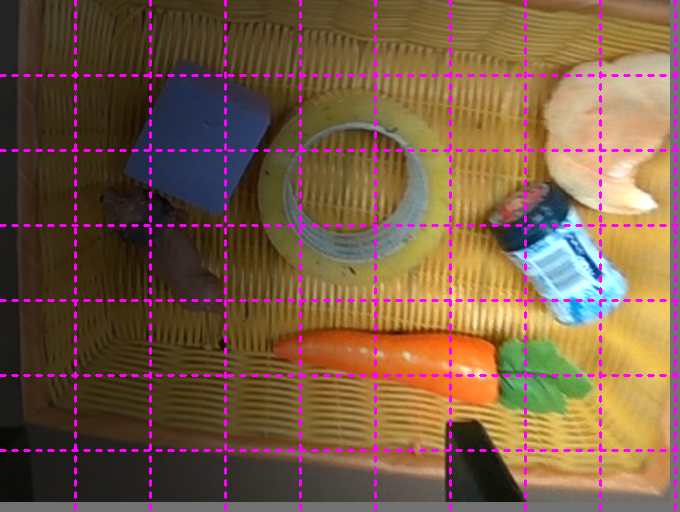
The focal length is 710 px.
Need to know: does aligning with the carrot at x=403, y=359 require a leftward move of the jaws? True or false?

false

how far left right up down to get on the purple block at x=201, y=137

left by 33 millimetres; up by 56 millimetres

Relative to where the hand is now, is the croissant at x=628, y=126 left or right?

right

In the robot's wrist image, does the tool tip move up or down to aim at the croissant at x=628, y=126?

up

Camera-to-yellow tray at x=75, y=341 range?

434 millimetres

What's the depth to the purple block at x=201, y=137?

380 millimetres

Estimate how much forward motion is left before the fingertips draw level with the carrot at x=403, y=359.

272 millimetres

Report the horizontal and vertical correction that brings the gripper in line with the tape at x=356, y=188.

right by 58 millimetres; up by 20 millimetres

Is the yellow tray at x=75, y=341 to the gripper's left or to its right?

left

